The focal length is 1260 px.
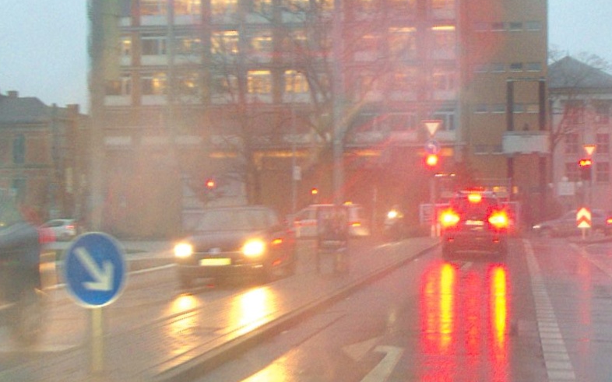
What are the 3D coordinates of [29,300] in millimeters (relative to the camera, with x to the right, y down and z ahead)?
(-2243, 851, 10325)

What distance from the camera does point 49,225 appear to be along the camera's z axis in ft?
34.0

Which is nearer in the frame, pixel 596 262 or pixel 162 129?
pixel 162 129

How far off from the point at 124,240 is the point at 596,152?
44674mm

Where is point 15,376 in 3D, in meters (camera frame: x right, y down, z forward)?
(-2.33, 1.42, 10.18)

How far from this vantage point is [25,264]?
10334mm

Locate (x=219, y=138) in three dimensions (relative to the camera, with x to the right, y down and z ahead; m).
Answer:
(-0.71, -0.42, 10.51)

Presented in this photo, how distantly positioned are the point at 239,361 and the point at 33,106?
259 centimetres

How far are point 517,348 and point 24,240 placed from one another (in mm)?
41523

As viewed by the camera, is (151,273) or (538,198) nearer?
(151,273)

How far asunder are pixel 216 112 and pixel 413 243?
41127 mm

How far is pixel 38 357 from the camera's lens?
1030 cm

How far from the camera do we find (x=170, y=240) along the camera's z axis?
1045 cm

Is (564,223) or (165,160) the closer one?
(165,160)

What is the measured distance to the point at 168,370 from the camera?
33.9 feet

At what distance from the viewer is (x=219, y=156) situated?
34.4 ft

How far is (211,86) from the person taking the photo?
1051 centimetres

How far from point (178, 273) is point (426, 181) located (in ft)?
135

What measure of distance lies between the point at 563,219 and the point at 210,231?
41.1 m

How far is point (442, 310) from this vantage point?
5114cm

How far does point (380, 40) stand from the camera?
51029 mm
